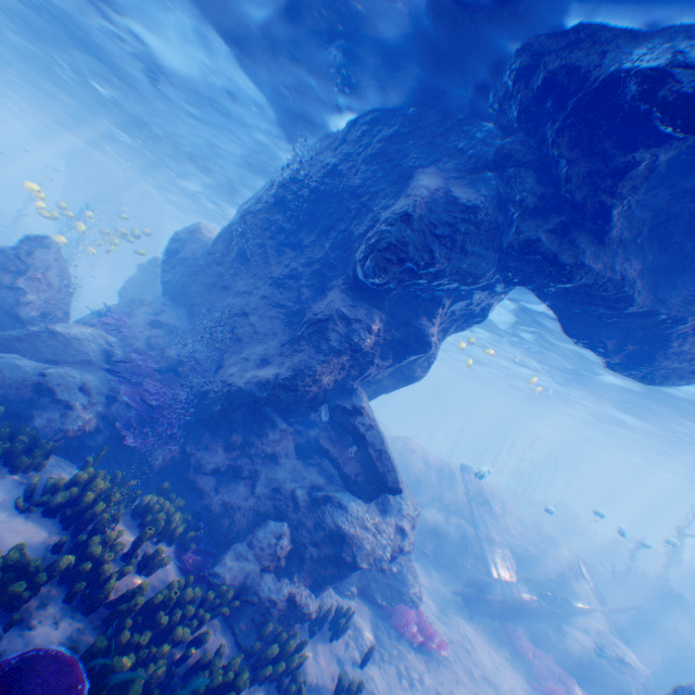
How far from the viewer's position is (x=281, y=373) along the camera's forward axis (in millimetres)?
8969

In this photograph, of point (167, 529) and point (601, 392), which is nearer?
point (167, 529)

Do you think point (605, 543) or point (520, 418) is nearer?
point (605, 543)

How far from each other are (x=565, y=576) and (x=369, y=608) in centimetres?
1314

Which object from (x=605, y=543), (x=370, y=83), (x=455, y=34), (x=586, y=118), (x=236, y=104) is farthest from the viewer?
(x=605, y=543)

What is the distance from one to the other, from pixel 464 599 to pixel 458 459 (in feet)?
152

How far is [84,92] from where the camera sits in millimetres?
19922

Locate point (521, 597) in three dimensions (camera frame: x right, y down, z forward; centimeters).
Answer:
(727, 1044, 1450)

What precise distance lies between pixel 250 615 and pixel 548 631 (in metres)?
14.6

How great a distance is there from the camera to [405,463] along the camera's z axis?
21016mm

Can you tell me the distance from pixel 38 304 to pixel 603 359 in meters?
16.7

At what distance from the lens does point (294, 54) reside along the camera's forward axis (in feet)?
30.7

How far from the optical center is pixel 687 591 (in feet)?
89.9

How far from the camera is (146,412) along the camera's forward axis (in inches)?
348

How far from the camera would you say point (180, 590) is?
607 cm

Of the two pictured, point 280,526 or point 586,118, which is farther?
point 280,526

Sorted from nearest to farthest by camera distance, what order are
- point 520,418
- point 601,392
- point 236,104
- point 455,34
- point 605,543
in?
point 455,34 → point 236,104 → point 601,392 → point 605,543 → point 520,418

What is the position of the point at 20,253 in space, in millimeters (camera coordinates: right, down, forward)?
(-9967, -2859, 10578)

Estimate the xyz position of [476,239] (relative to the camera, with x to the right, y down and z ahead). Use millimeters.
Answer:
(3006, -2524, 8117)

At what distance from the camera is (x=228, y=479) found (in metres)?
9.07

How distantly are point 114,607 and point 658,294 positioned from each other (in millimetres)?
11844

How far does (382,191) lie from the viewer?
938 centimetres

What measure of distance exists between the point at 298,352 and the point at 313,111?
7.98 metres
